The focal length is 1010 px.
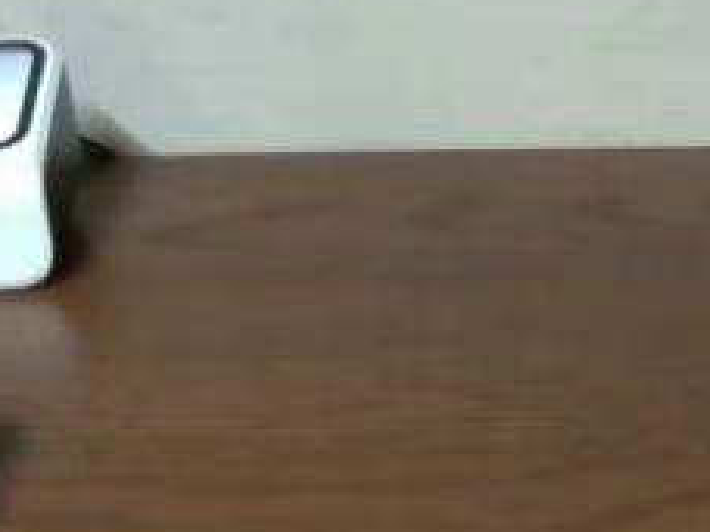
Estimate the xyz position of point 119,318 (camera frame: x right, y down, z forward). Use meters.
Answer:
(-0.104, 0.024, 0.468)

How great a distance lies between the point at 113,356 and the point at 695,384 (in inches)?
9.60

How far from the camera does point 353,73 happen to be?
600 mm

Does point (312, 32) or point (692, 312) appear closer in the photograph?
point (692, 312)

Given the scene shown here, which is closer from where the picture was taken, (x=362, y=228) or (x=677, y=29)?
(x=362, y=228)

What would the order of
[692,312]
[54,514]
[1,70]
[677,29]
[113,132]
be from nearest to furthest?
[54,514] < [692,312] < [1,70] < [677,29] < [113,132]

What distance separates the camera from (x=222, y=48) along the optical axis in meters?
0.599

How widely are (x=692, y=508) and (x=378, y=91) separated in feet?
1.129

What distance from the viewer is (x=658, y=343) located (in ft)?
1.375

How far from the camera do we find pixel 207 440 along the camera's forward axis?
0.385 metres

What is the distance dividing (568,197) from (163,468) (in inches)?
10.90

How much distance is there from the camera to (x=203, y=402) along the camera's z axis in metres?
0.407

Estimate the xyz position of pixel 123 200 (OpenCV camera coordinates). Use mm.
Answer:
(-127, -36, 578)

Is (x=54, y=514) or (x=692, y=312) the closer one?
(x=54, y=514)

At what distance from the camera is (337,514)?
1.129 feet

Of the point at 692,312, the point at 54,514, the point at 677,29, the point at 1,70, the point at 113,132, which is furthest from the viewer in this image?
the point at 113,132

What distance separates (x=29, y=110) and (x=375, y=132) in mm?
204

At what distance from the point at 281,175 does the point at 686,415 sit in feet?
0.967

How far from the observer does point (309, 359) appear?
42.9cm

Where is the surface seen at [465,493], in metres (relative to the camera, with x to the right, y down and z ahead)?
(0.039, 0.079, 0.348)

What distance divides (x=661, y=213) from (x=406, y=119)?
0.167m

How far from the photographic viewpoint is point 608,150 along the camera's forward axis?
0.598 m

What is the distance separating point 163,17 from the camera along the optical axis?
23.36 inches
